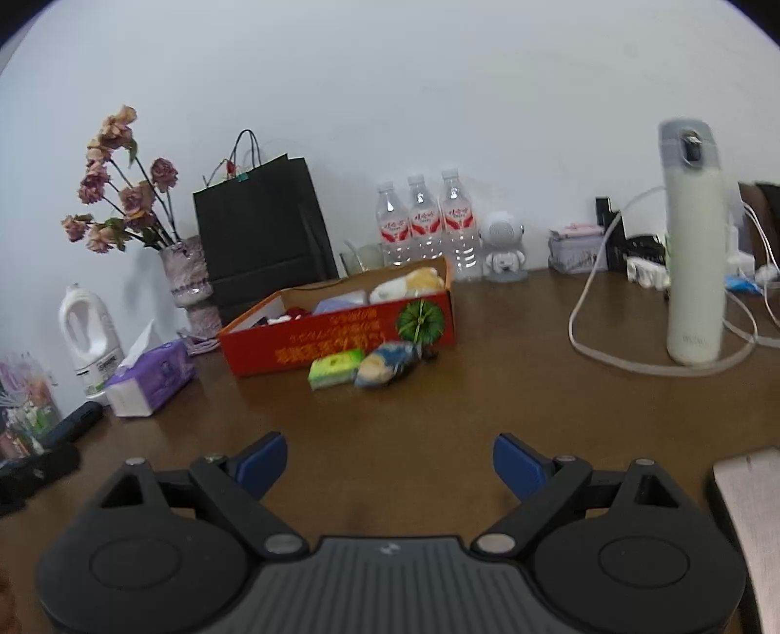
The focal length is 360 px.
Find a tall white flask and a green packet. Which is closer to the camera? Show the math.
Tall white flask: at (692, 244), depth: about 22.1 cm
Green packet: at (335, 366), depth: about 40.5 cm
Comparison: 22.1 < 40.5
Closer to the camera: tall white flask
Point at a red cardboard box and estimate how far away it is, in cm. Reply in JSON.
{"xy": [341, 337], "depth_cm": 44.0}
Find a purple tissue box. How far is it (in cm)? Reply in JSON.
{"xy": [149, 381], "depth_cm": 43.6}
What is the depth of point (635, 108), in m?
0.493
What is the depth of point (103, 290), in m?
0.886
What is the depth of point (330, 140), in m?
0.637
